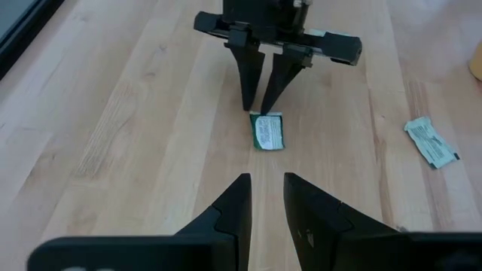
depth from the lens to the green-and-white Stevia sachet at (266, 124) 281 mm.
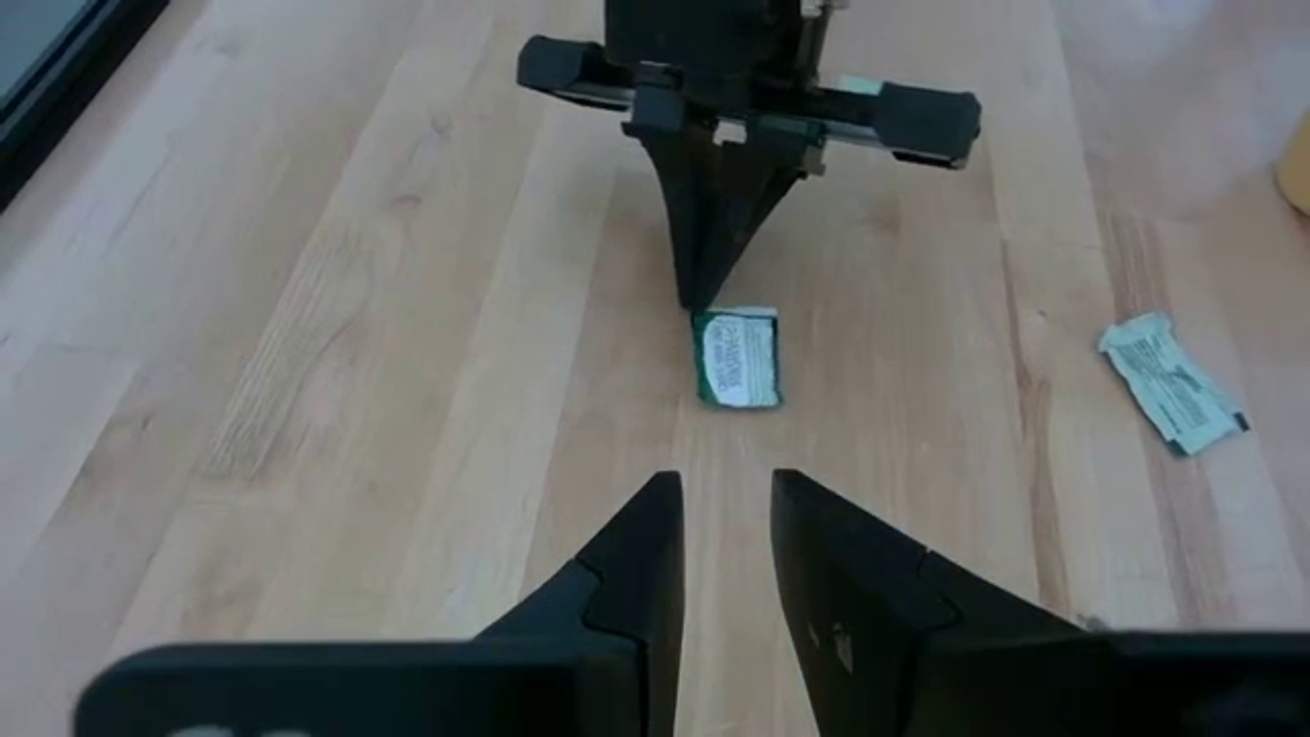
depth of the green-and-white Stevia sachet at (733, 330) 282 mm.
